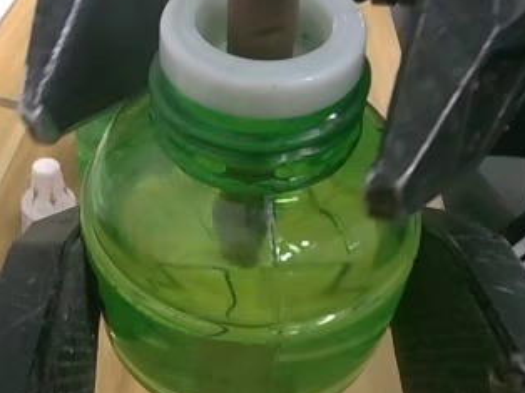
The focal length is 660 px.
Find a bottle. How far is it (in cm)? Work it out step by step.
Position in the image: (249, 278)
Edge pixels: (86, 241), (369, 163)
Apparent span = sqrt((369 - 86)^2 + (241 - 163)^2) = 294 px
Physical span ≈ 3.3 cm
Depth = focal length * physical span / apparent span = 660 * 3.3 / 294 = 7.4 cm
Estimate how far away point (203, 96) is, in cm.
6.3
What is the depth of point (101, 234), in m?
0.076
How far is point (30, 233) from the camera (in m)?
0.080
